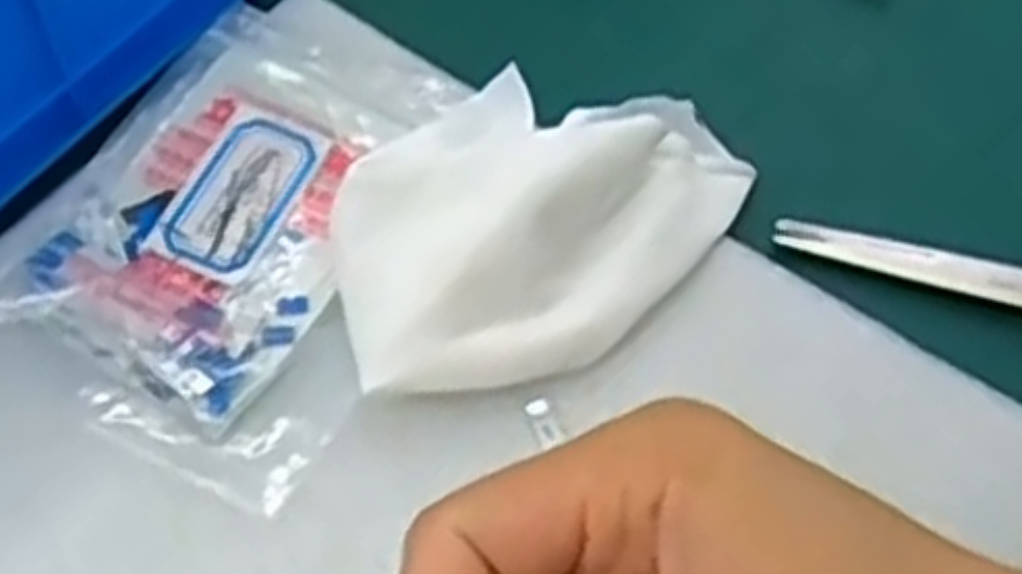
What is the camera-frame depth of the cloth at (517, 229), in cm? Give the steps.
Edges: (363, 393), (735, 156)
Physical size across the line of sight ~ 11.2 cm
Size in pixels = sqrt((735 - 363)**2 + (393 - 156)**2) = 441 px
Focal length ~ 1450 px
Distance from the camera = focal length * physical size / size in pixels = 1450 * 11.2 / 441 = 36.8 cm
